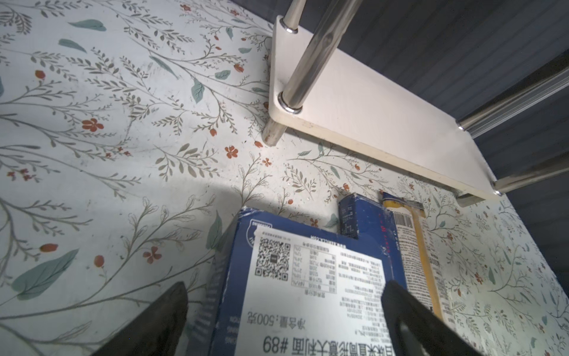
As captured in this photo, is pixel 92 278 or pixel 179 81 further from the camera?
pixel 179 81

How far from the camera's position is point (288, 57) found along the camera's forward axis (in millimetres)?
265

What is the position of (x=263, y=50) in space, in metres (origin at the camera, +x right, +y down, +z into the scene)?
(-0.038, -0.217, 0.363)

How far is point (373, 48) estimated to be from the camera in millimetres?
517

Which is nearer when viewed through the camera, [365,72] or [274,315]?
[274,315]

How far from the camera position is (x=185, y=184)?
199 mm

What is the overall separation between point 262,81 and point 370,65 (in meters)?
0.39

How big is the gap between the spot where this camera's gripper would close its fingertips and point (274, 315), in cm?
3.0

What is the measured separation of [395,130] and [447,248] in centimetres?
22.0

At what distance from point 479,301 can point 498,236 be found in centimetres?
22.7

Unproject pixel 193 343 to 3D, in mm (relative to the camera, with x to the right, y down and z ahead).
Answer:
(-54, 92, 119)

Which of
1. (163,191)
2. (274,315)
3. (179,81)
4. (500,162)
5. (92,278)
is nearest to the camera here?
(274,315)

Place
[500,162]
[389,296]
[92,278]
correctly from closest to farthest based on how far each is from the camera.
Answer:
[389,296] → [92,278] → [500,162]

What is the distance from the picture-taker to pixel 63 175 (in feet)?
0.52

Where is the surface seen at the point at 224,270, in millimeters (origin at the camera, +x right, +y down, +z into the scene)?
(-35, 51, 118)

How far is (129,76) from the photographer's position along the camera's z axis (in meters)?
0.22

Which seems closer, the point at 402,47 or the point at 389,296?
the point at 389,296

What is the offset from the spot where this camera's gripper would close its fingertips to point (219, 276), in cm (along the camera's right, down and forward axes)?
(-3.9, 0.6, 2.8)

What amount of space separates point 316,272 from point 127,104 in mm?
239

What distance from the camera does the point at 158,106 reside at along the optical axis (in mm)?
223

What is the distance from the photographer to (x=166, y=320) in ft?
0.25

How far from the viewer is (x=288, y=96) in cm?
21.1

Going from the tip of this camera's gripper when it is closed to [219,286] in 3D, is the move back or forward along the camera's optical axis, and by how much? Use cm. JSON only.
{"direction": "forward", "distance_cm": 2.3}

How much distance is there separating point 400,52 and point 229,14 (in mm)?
439

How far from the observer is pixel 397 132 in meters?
0.31

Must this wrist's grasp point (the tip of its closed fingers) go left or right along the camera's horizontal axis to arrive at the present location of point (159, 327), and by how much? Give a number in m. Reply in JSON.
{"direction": "left", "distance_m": 0.045}

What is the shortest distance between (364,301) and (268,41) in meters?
0.41
